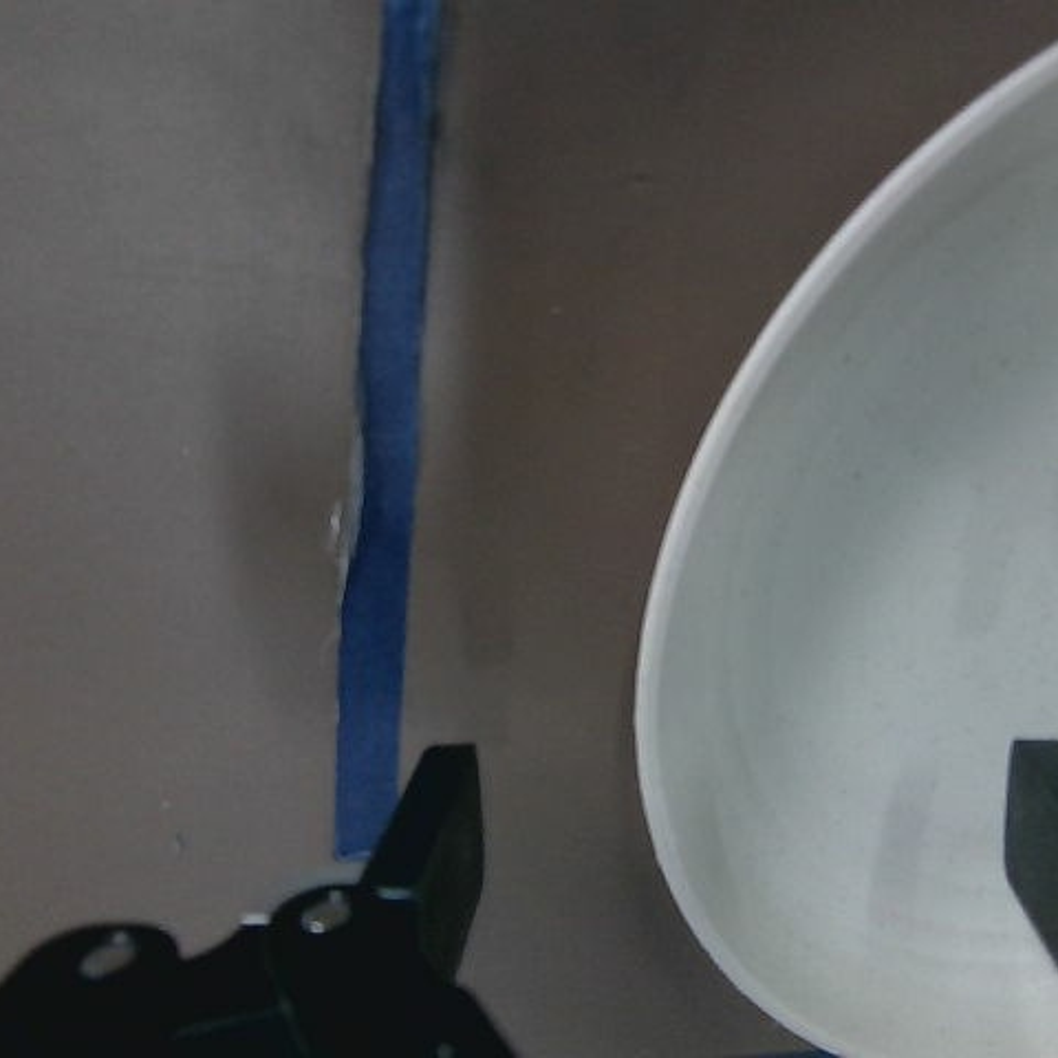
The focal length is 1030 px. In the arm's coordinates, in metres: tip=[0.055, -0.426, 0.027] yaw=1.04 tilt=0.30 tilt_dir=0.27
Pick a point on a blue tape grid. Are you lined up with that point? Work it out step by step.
Blue tape grid: at (395, 241)
Where the gripper would land: (728, 739)
Gap right in the picture ≈ -0.044 m
Gap up in the picture ≈ 0.079 m
Picture right, in the arm's axes = (cos(yaw), sin(yaw)) = (cos(1.04), sin(1.04)) = (0.506, 0.862)
Picture up, in the arm's axes = (-sin(yaw), cos(yaw)) = (-0.862, 0.506)
Move = gap right · picture right + gap up · picture up = -0.044 · (0.506, 0.862) + 0.079 · (-0.862, 0.506) = (-0.090, 0.002) m
New position = tip + move = (0.055, -0.426) + (-0.090, 0.002) = (-0.035, -0.424) m
Distance to move = √((-0.090)² + 0.002²) = 0.090 m
Lined up (within 0.02 m)? 0.090 ≥ 0.02, so no
